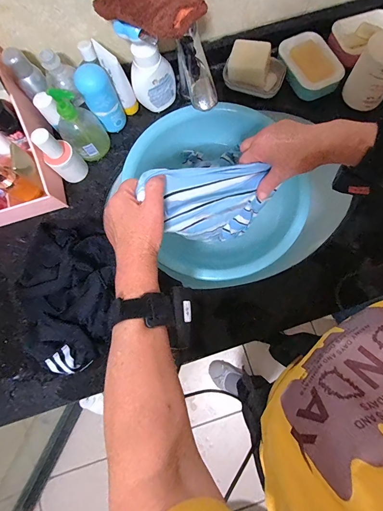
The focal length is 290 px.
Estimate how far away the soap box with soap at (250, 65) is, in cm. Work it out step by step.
Edges: (226, 60), (284, 77)
Actual size ~ 11.6 cm
Size in the image = sqrt((284 - 226)**2 + (77 - 60)**2) = 60 px
Depth = focal length * actual size / size in the image = 290 * 11.6 / 60 = 56.1 cm
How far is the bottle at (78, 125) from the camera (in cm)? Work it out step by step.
Edges: (46, 91), (108, 152)
Actual size ~ 14.9 cm
Size in the image = sqrt((108 - 46)**2 + (152 - 91)**2) = 87 px
Depth = focal length * actual size / size in the image = 290 * 14.9 / 87 = 49.7 cm
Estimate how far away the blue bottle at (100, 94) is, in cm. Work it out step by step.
Edges: (82, 64), (120, 131)
Actual size ~ 13.6 cm
Size in the image = sqrt((120 - 82)**2 + (131 - 64)**2) = 77 px
Depth = focal length * actual size / size in the image = 290 * 13.6 / 77 = 51.2 cm
